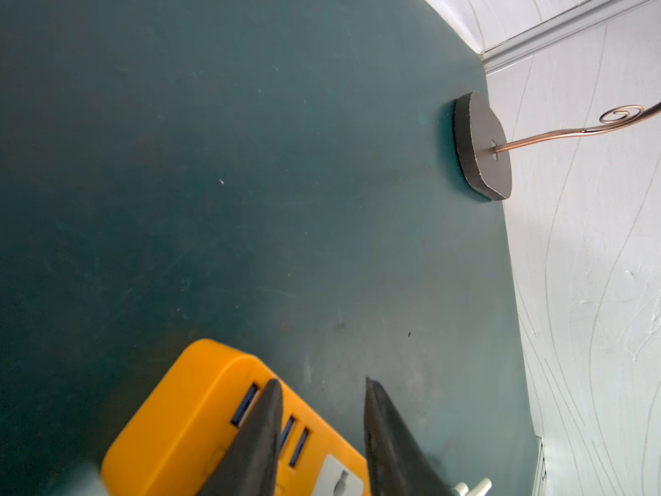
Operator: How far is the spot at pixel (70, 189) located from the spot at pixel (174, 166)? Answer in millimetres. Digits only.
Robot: 31
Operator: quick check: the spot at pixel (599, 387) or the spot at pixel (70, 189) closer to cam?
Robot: spot at pixel (70, 189)
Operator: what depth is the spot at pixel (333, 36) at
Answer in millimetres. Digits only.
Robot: 172
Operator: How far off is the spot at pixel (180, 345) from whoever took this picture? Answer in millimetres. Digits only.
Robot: 100
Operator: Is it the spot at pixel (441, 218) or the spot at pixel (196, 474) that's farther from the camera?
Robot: spot at pixel (441, 218)
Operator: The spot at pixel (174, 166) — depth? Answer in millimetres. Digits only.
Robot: 100
